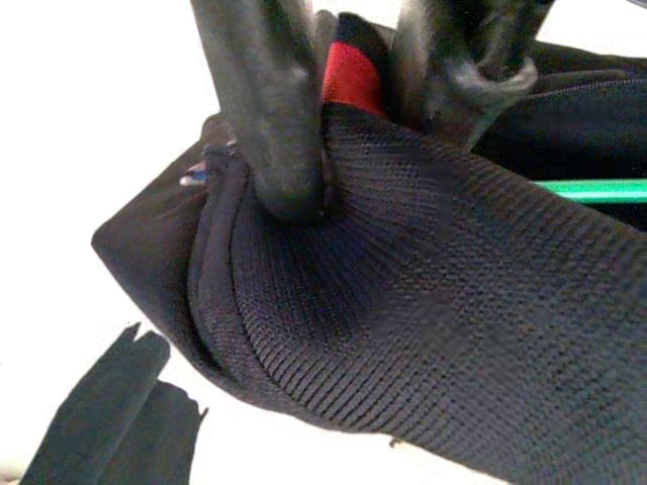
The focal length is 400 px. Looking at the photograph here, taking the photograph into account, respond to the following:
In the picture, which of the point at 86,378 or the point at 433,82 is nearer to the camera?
the point at 433,82

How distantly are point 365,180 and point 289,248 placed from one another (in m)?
0.018

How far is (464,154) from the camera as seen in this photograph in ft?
0.200

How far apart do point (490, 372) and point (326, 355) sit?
0.080ft

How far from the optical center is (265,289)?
69 millimetres

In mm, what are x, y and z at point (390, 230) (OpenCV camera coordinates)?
(10, -3, 61)

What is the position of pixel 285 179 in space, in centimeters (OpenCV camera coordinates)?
(-0.6, -1.1, 6.6)

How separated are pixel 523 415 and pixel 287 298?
40 mm

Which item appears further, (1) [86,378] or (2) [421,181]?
(1) [86,378]

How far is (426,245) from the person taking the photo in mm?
58

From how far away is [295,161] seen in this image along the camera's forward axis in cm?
6.3

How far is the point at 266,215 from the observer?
2.84 inches

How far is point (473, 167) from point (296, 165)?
0.027m

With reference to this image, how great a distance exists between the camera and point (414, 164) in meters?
0.066

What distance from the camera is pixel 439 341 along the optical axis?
0.057 m

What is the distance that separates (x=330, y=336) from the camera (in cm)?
6.5

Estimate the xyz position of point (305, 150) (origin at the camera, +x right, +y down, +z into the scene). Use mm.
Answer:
(-3, -15, 63)

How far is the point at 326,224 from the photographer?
0.067 metres

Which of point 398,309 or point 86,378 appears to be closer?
point 398,309

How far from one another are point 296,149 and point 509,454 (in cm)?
5.9
